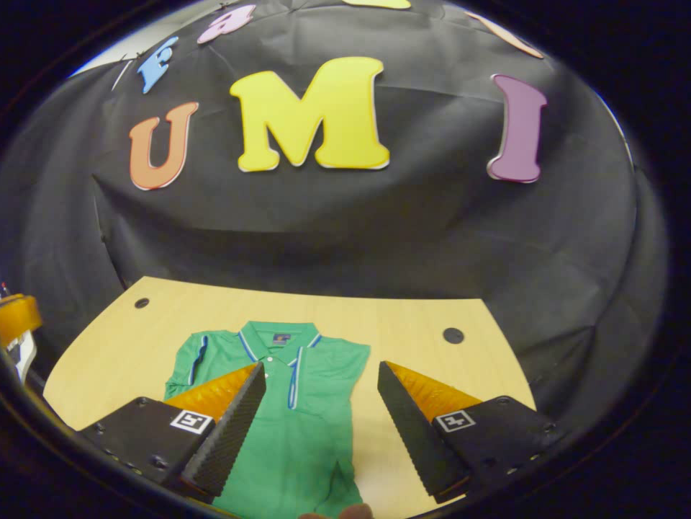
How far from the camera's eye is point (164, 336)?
37.6cm

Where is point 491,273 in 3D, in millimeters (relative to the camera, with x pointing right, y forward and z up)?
(388, 524, -38)

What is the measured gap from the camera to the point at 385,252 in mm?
542

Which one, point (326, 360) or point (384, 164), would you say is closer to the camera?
point (326, 360)

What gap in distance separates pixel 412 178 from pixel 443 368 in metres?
0.425

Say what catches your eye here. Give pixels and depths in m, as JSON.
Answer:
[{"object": "wooden table", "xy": [427, 346], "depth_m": 0.425}, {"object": "green polo shirt", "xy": [283, 404], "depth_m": 0.289}]

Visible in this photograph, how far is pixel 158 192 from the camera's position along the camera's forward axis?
506mm

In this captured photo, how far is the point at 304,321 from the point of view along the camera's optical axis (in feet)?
1.599

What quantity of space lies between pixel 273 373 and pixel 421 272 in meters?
0.423

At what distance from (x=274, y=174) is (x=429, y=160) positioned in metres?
0.332

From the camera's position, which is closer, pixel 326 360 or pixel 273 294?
pixel 326 360

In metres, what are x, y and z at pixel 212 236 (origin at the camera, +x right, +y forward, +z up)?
(-0.369, 0.568, 0.077)

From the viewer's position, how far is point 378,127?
1.249 feet

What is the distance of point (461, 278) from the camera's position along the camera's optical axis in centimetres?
55.1

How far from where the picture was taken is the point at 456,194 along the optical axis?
435mm

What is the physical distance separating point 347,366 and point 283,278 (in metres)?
0.341

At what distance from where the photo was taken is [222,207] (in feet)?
1.709

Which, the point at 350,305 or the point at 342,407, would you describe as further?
the point at 350,305
